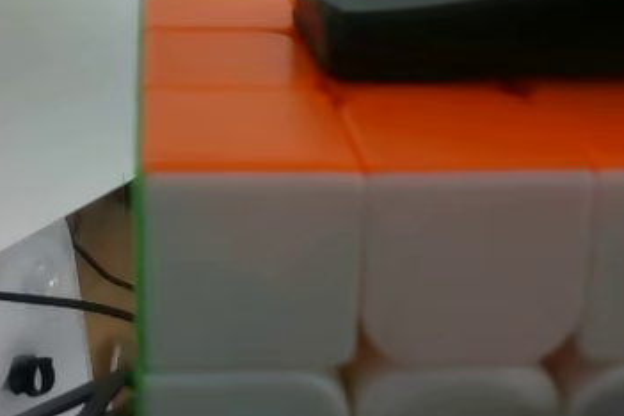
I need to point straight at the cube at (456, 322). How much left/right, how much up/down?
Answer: 0.6 inches right and 0.8 inches up
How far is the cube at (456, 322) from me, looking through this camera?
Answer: 3.5 inches
